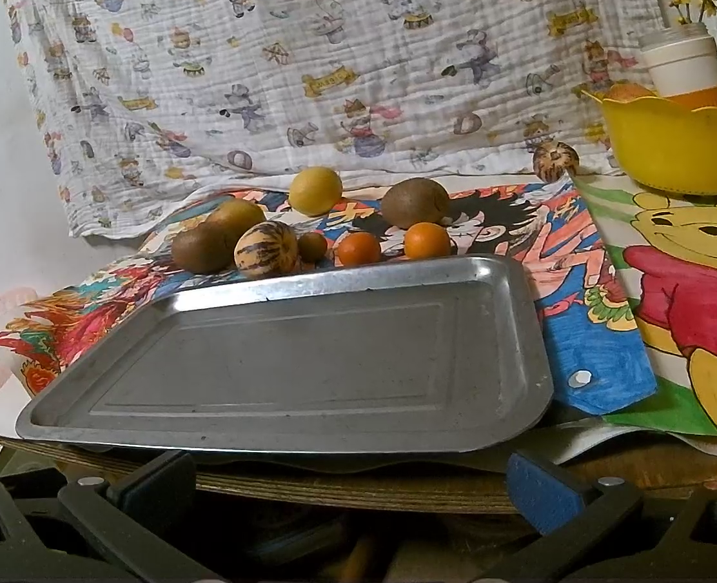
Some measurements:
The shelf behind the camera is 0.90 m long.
i need the depth for the point at (x=276, y=73)
59.4 cm.

Work out how far the fruits at (x=265, y=249) is from the bare metal tray at (x=294, y=357).
12.1 cm.

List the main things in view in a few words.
Metal tray, assorted round fruits, yellow bowl, patterned cloth, cartoon pictures

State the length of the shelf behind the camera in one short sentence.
The shelf behind the camera is 0.90 m long.

distance from camera to the fruits at (x=265, y=249)?
40.7 cm.

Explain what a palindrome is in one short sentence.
A palindrome is a word or phrase that reads the same forwards and backwards.

At what distance from the camera does the point at (x=299, y=398) appear?
28.2 cm.

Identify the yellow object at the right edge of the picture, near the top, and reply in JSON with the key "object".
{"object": "bowl"}

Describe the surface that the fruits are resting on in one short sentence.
The fruits are resting on a table covered with colourful cartoon pictures.

